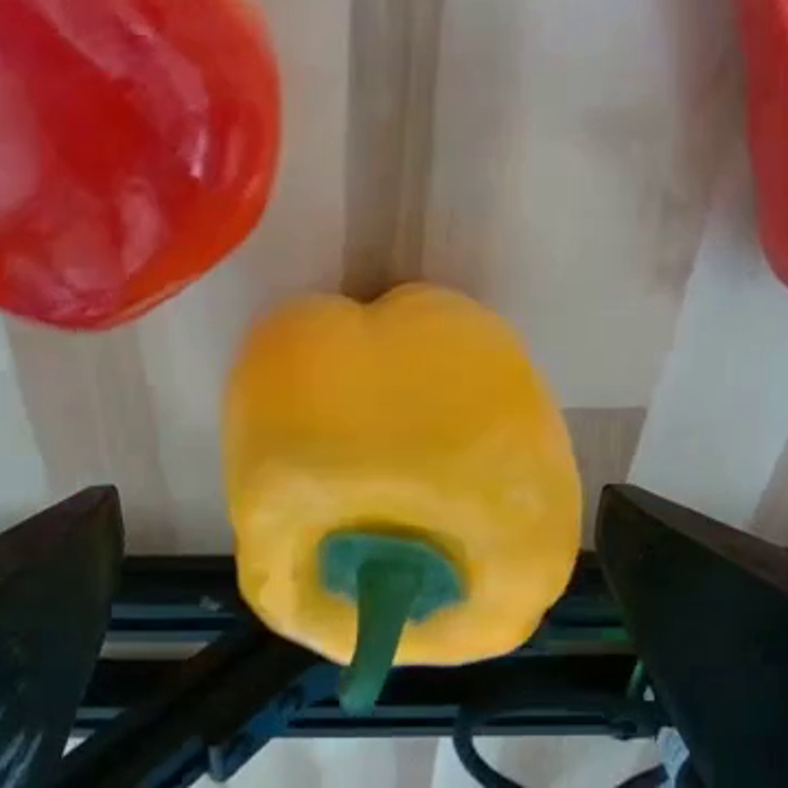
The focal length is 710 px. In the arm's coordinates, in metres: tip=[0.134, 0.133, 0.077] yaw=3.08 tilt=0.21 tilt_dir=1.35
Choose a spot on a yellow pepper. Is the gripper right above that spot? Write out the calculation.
Yellow pepper: pixel (401, 456)
Where the gripper would land: (364, 482)
Error right in the image ≈ 0.006 m
Error up in the image ≈ 0.004 m
Image right, in the arm's axes = (cos(yaw), sin(yaw)) = (cos(3.08), sin(3.08)) = (-0.998, 0.062)
Image up, in the arm's axes = (-sin(yaw), cos(yaw)) = (-0.062, -0.998)
Move = error right × image right + error up × image up = 0.006 × (-0.998, 0.062) + 0.004 × (-0.062, -0.998) = (-0.006, -0.004) m
Target = tip + move = (0.134, 0.133) + (-0.006, -0.004) = (0.128, 0.129) m
Distance to move = √((-0.006)² + (-0.004)²) = 0.007 m
Lined up (within 0.02 m)? 0.007 < 0.02, so yes
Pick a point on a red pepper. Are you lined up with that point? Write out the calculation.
Red pepper: pixel (47, 130)
Where the gripper would land: (364, 482)
Error right in the image ≈ -0.048 m
Error up in the image ≈ 0.051 m
Image right, in the arm's axes = (cos(yaw), sin(yaw)) = (cos(3.08), sin(3.08)) = (-0.998, 0.062)
Image up, in the arm's axes = (-sin(yaw), cos(yaw)) = (-0.062, -0.998)
Move = error right × image right + error up × image up = -0.048 × (-0.998, 0.062) + 0.051 × (-0.062, -0.998) = (0.045, -0.054) m
Target = tip + move = (0.134, 0.133) + (0.045, -0.054) = (0.179, 0.079) m
Distance to move = √(0.045² + (-0.054)²) = 0.070 m
Lined up (within 0.02 m)? 0.070 ≥ 0.02, so no
